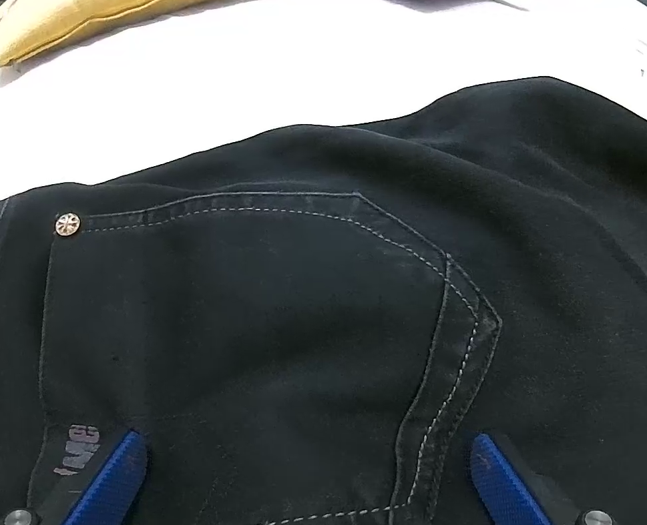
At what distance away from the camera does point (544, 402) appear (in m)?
0.103

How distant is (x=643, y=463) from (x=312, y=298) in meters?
0.117

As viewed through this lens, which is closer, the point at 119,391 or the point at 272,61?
the point at 119,391

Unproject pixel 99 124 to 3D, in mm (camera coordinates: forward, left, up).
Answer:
(235, 146, 97)

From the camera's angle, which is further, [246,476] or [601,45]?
[601,45]

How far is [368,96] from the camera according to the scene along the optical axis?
0.859ft

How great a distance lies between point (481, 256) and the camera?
4.98 inches

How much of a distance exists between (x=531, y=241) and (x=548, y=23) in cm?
72.8

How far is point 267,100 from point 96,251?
171 millimetres

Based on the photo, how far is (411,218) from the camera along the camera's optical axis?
0.436 ft

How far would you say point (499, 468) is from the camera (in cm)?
8.1

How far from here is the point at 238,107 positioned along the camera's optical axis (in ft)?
0.803

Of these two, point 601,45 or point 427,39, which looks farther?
point 601,45

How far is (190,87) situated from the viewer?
0.269 meters

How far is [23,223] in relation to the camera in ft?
0.384

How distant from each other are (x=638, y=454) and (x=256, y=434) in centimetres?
11.7

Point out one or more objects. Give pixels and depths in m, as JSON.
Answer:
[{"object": "white bed", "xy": [252, 61], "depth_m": 0.305}]

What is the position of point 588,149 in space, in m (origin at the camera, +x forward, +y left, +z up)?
(0.159, -0.123, 0.057)
